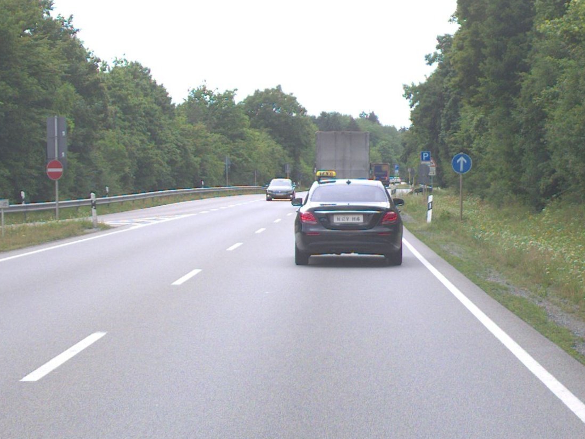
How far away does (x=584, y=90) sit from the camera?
45.7 m

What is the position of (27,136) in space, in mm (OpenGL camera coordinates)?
(-11300, 3494, -78012)

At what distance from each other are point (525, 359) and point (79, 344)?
4156 millimetres

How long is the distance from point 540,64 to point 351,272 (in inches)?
1266

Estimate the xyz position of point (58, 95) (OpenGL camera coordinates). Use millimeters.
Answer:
(-10099, 5288, -78833)

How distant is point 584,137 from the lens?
1807 inches

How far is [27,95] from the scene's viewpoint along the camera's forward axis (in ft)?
254

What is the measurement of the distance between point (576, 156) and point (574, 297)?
2714 cm

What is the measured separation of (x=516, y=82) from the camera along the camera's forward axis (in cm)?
6043

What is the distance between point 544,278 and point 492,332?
390 inches

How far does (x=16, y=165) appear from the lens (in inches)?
3071

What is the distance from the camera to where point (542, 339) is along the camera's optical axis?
675 inches

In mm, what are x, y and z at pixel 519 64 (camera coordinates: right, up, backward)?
(7521, 5108, -60065)

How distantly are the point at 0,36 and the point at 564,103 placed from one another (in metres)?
30.6

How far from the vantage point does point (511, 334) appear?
1770 cm

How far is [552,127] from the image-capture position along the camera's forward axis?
56933mm

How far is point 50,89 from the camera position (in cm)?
7791
